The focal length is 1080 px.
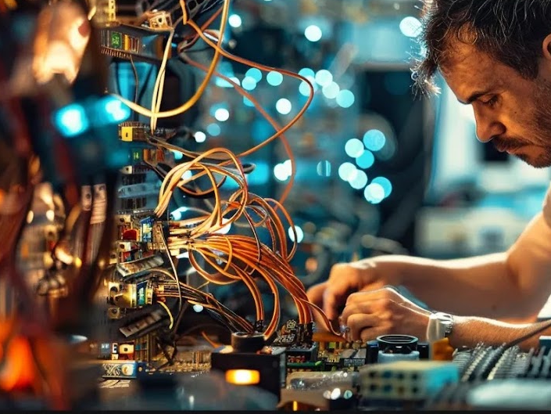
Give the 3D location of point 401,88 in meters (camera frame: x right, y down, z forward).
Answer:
(0.36, -0.34, 3.10)

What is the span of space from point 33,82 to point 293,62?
1.26 meters

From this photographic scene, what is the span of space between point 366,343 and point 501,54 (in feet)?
1.97

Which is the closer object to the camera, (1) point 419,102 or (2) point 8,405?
(2) point 8,405

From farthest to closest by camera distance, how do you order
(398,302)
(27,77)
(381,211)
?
(381,211), (398,302), (27,77)

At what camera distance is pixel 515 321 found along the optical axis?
8.42 feet

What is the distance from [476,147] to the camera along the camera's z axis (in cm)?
320

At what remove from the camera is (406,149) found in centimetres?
324

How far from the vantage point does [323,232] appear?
3.05m

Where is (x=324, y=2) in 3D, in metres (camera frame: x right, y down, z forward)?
(0.13, -0.56, 2.96)

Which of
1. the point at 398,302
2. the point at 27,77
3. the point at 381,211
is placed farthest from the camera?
the point at 381,211

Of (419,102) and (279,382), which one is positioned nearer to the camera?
(279,382)

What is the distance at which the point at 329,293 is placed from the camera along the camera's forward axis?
2.27 meters

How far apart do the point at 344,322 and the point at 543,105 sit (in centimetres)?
58

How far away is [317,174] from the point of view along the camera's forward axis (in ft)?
10.2

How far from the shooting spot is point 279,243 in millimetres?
2219

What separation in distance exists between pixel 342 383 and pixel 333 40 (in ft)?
4.40

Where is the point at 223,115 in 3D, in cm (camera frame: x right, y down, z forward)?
(-12, -22, 260)

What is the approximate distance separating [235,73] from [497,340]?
0.94m

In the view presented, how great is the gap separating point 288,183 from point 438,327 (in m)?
0.65

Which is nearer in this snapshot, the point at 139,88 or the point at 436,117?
the point at 139,88

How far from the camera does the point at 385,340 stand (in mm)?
1968

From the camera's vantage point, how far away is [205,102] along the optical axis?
2.52 meters
